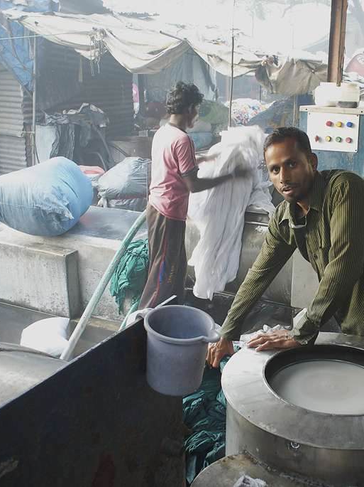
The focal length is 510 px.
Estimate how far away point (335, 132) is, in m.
3.59
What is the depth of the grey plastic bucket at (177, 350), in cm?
162.9
